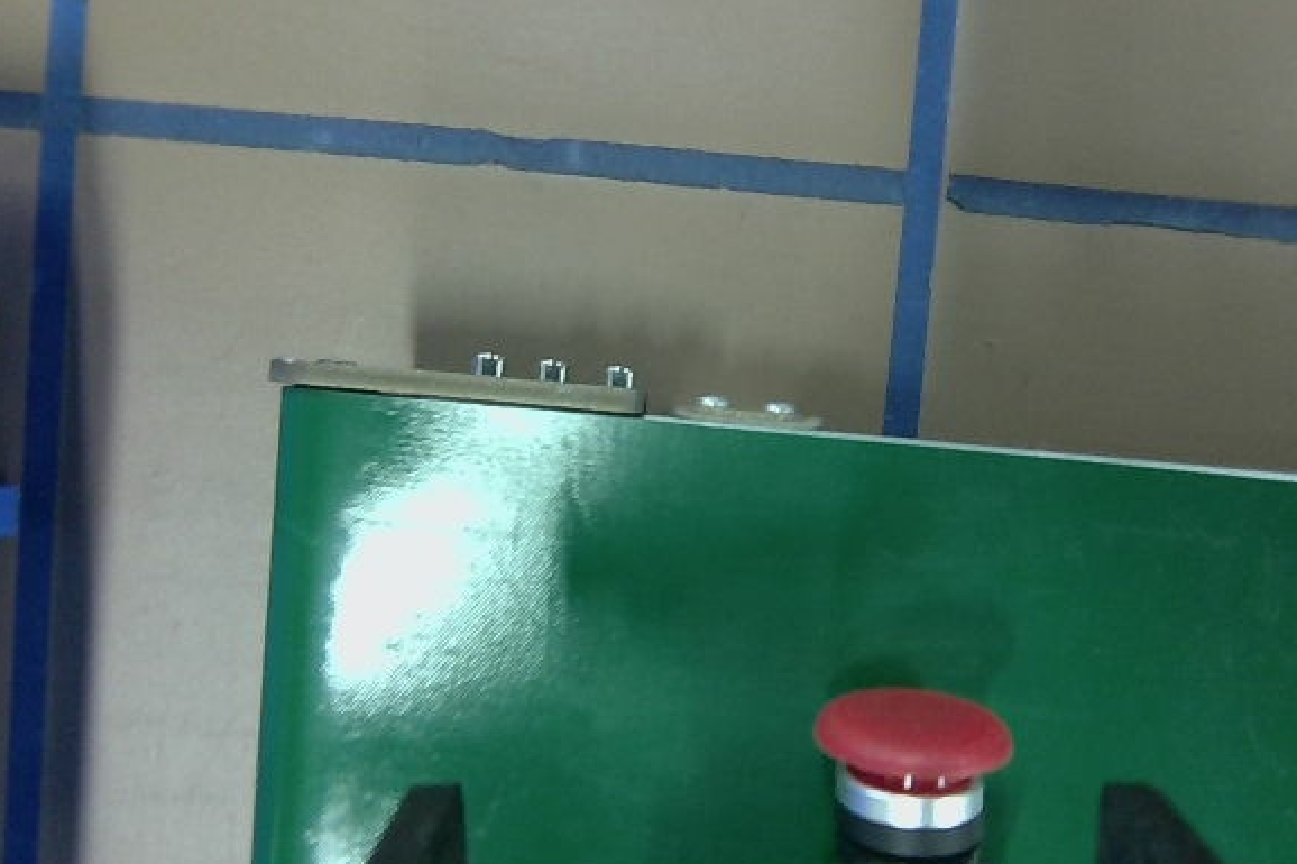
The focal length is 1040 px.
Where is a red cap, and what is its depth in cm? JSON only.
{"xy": [912, 741], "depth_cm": 21.6}
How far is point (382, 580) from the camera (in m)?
0.226
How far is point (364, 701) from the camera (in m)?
0.228
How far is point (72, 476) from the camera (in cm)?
29.2
